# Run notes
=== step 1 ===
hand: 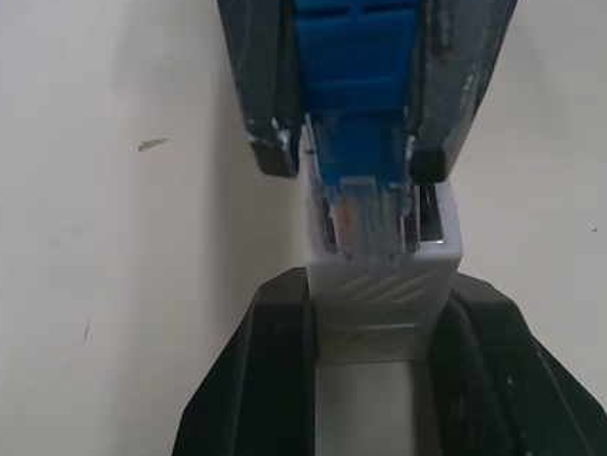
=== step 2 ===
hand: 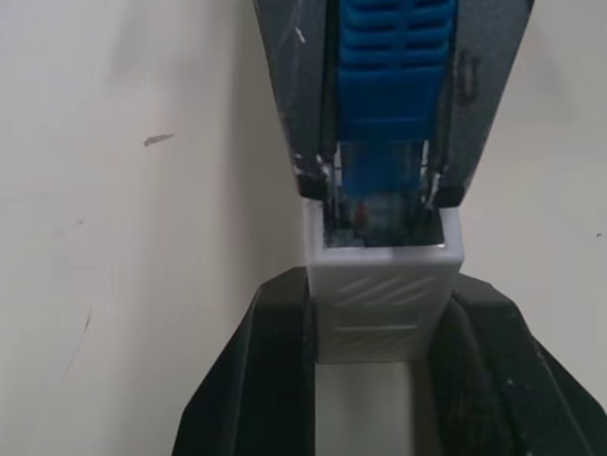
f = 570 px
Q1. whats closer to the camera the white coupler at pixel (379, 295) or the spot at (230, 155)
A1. The white coupler at pixel (379, 295).

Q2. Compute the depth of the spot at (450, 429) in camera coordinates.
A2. ~7.6 cm.

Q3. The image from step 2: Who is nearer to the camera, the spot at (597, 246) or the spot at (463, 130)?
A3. The spot at (463, 130).

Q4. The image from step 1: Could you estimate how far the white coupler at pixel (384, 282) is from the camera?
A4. ~7.4 cm.

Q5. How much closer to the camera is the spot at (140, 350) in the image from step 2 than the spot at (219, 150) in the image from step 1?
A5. 3.0 cm.

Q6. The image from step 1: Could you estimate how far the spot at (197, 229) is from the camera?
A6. ~12.0 cm.

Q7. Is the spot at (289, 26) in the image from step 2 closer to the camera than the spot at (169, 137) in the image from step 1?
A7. Yep.

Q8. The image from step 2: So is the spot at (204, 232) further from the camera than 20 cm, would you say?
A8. Nope.

